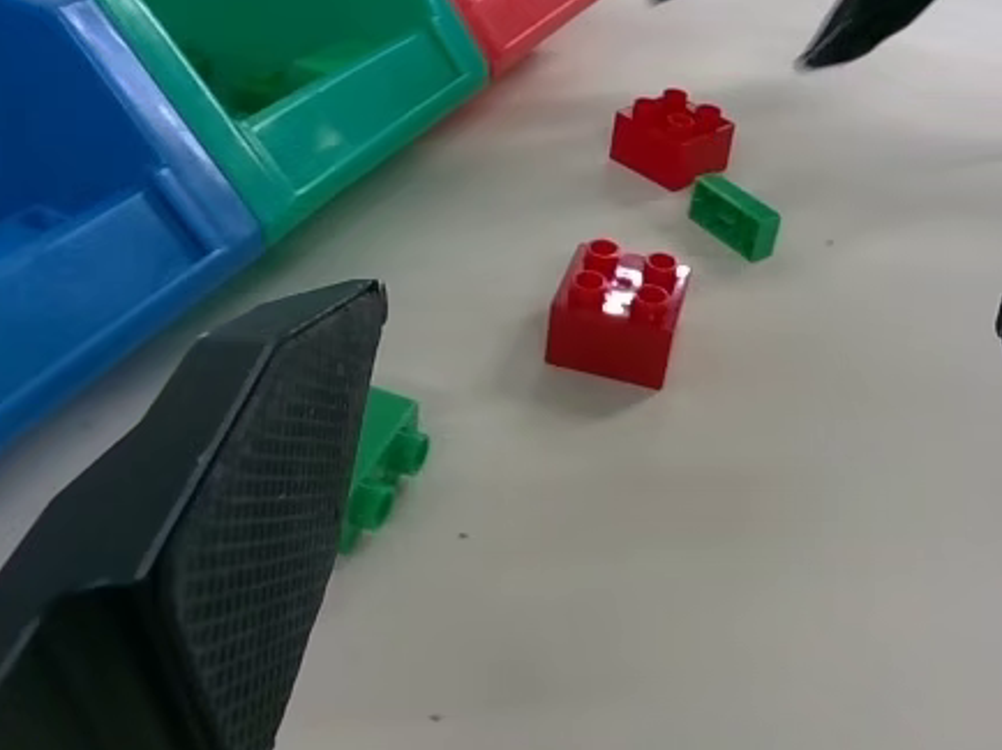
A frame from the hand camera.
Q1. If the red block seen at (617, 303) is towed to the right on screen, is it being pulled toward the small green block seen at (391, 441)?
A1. No.

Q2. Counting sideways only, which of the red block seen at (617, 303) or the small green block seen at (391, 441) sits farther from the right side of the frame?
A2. The small green block.

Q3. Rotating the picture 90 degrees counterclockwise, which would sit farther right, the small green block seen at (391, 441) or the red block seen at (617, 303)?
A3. The small green block.

